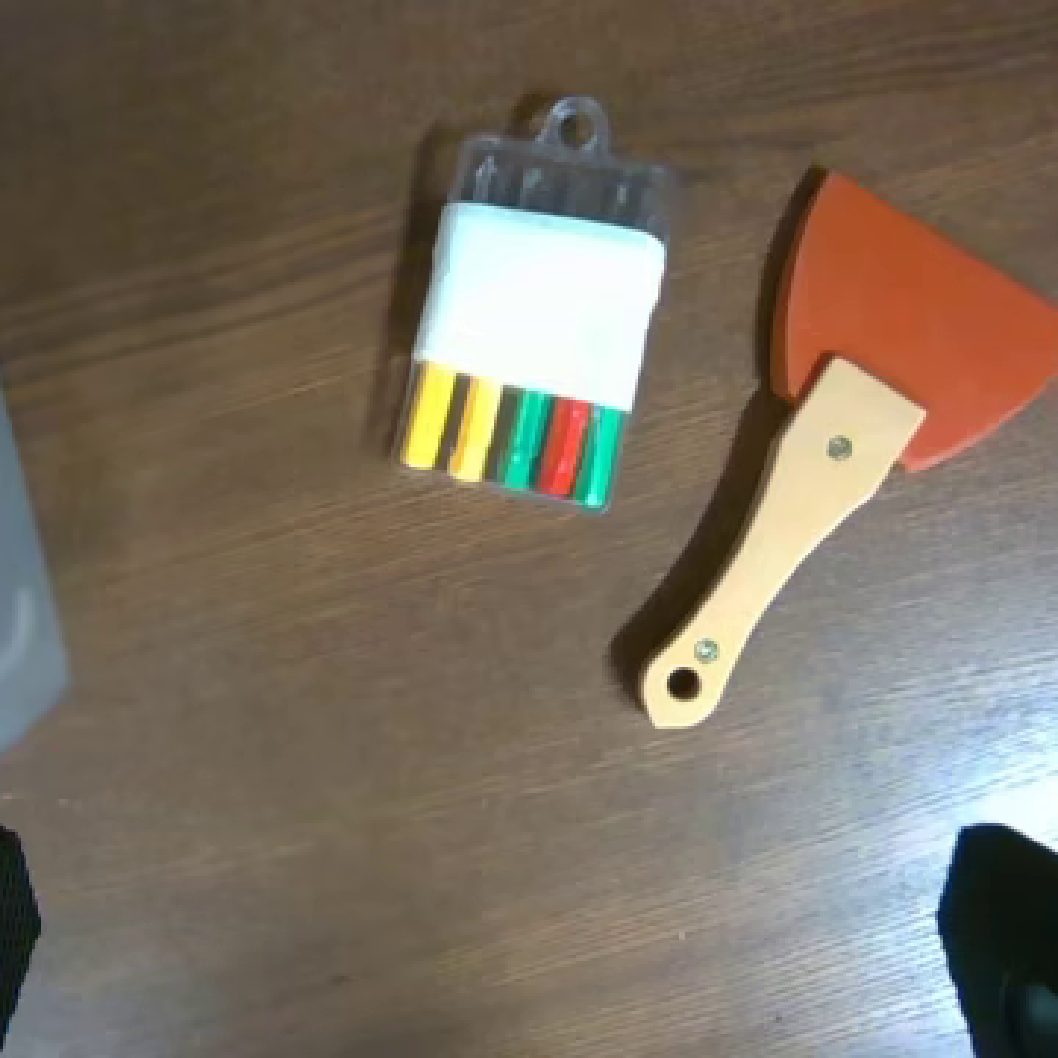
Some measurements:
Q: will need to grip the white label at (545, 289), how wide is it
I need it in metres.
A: 0.068 metres.
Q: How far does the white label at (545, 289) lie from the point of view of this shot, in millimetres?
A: 298 millimetres.
